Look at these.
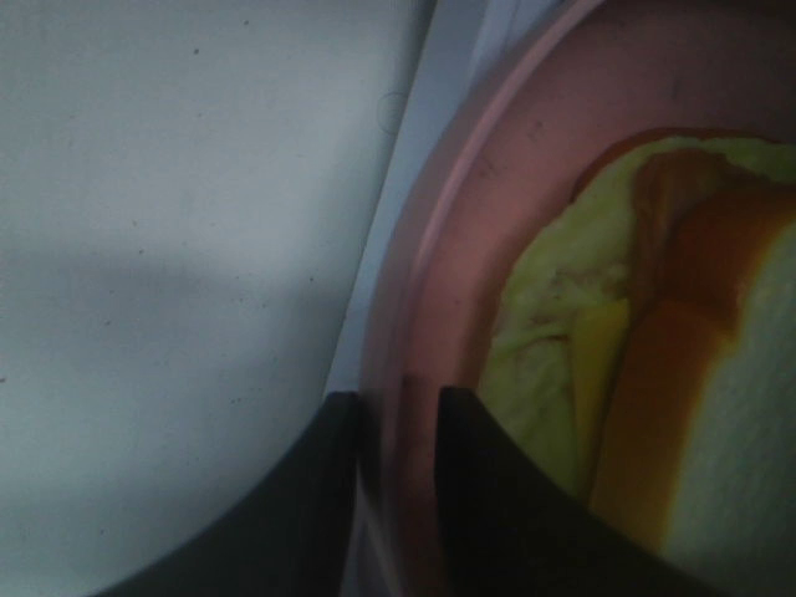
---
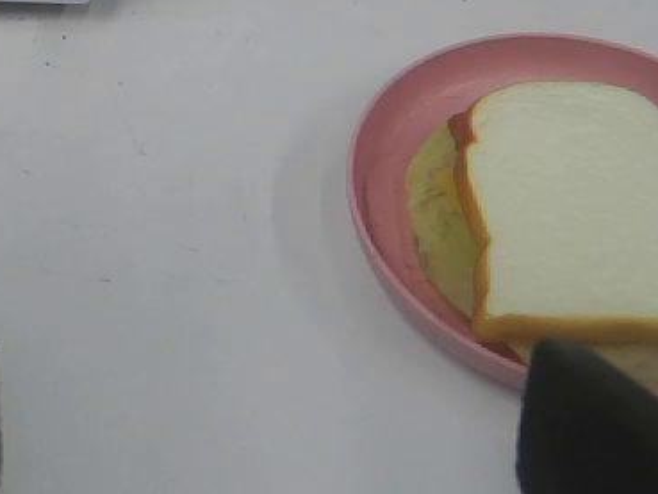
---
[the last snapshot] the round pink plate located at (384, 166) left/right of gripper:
Right.
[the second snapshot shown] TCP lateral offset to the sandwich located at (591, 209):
Right 144 mm.
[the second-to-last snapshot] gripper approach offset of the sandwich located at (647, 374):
31 mm.
